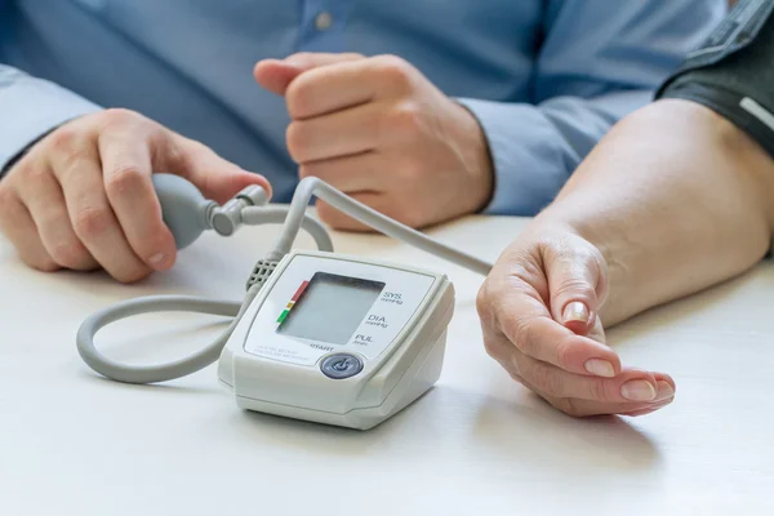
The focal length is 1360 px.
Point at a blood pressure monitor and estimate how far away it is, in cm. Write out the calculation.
Pixel: (305, 314)
Opposite edges: (88, 317), (444, 333)
Size in the image = sqrt((444 - 88)**2 + (333 - 317)**2) = 356 px
Real size ~ 15.1 cm
Depth = focal length * real size / size in the image = 1360 * 15.1 / 356 = 57.7 cm
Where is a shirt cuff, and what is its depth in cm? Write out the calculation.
Pixel: (521, 156)
Opposite edges: (502, 102), (539, 210)
Size in the image = sqrt((539 - 502)**2 + (210 - 102)**2) = 114 px
Real size ~ 7.5 cm
Depth = focal length * real size / size in the image = 1360 * 7.5 / 114 = 89.5 cm
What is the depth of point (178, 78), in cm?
96.0
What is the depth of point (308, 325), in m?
0.575
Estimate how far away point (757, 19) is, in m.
0.752
